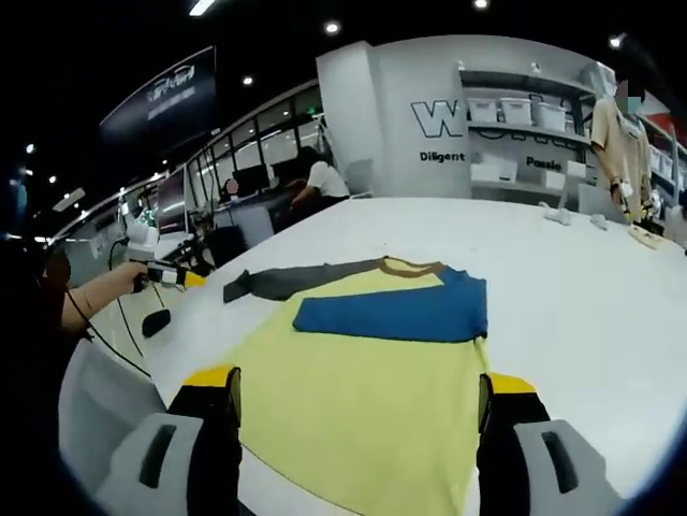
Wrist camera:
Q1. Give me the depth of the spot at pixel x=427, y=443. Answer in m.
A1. 0.162

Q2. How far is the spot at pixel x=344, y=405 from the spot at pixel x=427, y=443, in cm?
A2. 10.0

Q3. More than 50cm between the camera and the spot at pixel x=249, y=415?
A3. No.

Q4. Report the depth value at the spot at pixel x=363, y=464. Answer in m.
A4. 0.153

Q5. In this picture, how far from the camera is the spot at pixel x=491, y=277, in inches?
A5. 15.1

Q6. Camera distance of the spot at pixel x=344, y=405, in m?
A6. 0.218

